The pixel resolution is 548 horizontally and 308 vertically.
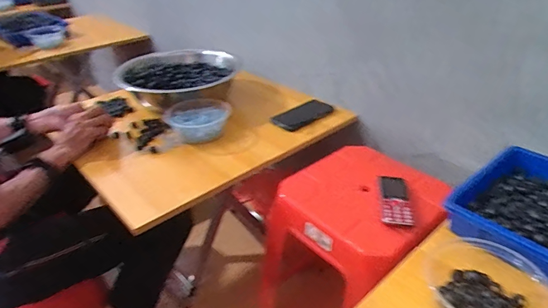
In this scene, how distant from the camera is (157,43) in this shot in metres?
1.941

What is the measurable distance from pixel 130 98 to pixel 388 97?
722 millimetres

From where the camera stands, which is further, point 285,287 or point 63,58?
point 63,58

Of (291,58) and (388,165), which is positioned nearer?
(388,165)

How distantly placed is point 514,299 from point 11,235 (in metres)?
0.837

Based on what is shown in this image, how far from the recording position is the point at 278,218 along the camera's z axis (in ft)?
2.598

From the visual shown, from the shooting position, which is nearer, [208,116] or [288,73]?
[208,116]

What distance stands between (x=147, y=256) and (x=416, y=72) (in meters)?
0.727

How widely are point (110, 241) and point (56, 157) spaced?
22.7 cm

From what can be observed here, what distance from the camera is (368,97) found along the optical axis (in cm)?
95.4

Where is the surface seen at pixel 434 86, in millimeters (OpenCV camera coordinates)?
(336, -142, 808)

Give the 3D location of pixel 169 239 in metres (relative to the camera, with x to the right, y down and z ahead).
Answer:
(-0.243, 0.199, 0.898)

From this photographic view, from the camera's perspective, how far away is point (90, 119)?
2.969 feet

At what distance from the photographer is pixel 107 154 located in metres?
0.901

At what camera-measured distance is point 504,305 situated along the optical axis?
474 millimetres

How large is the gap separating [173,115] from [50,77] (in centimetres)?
136.9

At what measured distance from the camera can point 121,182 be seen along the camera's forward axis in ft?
2.889

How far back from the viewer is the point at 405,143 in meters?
0.890

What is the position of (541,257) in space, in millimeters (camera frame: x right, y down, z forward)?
(351, 136, 508)

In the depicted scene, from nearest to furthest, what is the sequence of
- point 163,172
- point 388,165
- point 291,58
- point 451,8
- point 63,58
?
point 451,8 → point 388,165 → point 163,172 → point 291,58 → point 63,58

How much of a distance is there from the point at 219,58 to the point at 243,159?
435 millimetres

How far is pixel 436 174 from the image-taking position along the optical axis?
2.792 ft

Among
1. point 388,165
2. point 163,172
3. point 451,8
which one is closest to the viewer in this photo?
point 451,8
